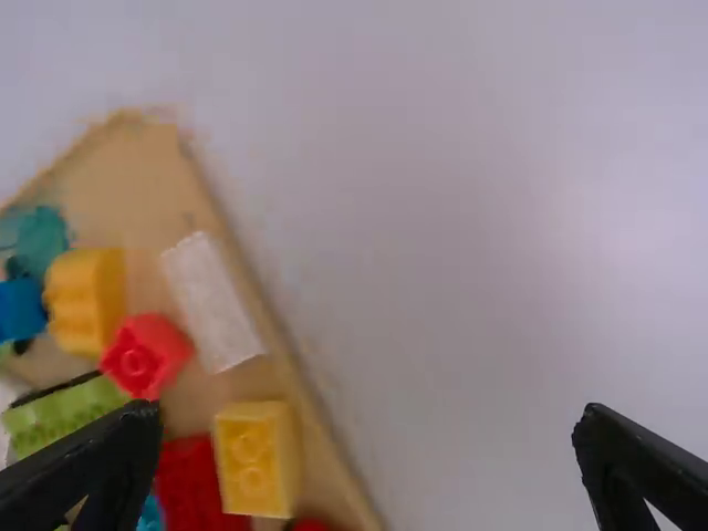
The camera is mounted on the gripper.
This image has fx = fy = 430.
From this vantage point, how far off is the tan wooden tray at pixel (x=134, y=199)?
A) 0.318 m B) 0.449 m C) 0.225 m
C) 0.225 m
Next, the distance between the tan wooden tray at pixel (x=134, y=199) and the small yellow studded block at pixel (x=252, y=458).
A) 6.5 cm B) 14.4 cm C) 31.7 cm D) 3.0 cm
B) 14.4 cm
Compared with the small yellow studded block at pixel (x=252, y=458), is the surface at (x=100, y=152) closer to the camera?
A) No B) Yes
A) No
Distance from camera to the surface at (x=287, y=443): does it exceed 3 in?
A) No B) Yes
B) Yes
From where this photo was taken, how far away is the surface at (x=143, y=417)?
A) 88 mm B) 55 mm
A) 88 mm
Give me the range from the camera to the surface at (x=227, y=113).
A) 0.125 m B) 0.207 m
B) 0.207 m
